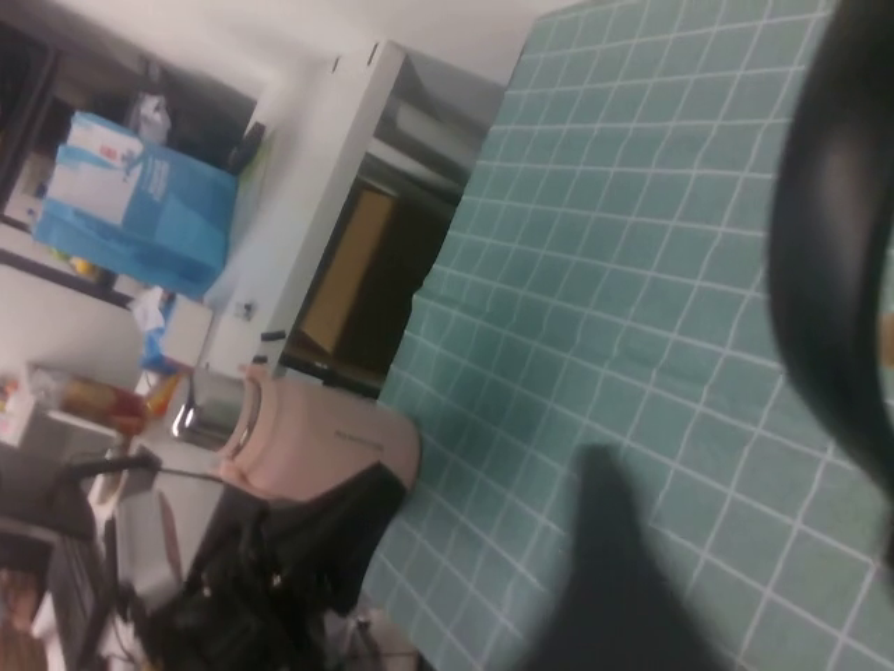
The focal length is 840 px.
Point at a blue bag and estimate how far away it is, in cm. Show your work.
Position in the image: (133, 210)
Endpoints: (117, 271), (164, 145)
Size in pixels = sqrt((164 - 117)**2 + (271 - 145)**2) = 134 px
Actual size ~ 25.2 cm
Distance = focal length * actual size / size in pixels = 840 * 25.2 / 134 = 158.0 cm
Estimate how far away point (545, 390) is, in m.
0.712
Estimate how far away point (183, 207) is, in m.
1.588
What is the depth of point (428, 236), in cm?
209.8
